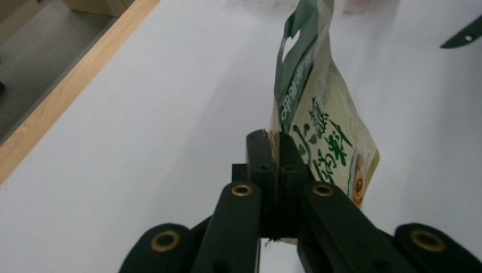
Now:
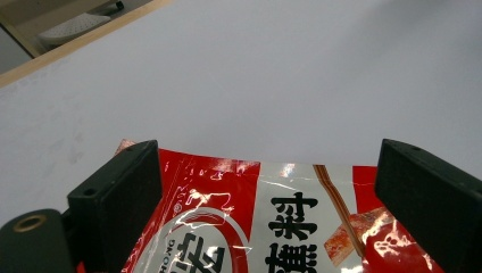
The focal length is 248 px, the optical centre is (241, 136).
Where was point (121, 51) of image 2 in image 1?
[19, 215]
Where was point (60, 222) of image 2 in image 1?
on the gripper
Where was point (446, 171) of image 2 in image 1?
on the gripper
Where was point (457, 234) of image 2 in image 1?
on the gripper
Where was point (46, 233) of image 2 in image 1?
on the gripper
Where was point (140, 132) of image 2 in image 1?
out of view
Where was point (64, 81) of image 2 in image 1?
out of view
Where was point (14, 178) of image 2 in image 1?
out of view
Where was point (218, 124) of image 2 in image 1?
out of view
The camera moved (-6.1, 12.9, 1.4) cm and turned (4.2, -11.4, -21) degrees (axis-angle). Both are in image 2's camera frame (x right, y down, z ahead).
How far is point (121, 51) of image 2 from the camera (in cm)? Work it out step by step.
Match in image 1: (19, 215)
Lens distortion: small
Corrected for the turn = (19, 215) rotated by (-4.2, 11.4, 21) degrees = (79, 156)
Disparity in y = 156 - 51 = 105 px
Pixels from centre = 156 - 136 = 20 px
Depth = (focal length × move down - pixels from centre × move ahead) / disparity = (248 × 12.9 - 20 × 1.4) / 105 = (3199.2 - 28) / 105 = 3171.2 / 105 = 30.2 cm
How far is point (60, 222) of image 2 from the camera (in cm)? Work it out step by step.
Match in image 1: it moves with the camera, so can't triangulate
Depth ≈ 5.7 cm
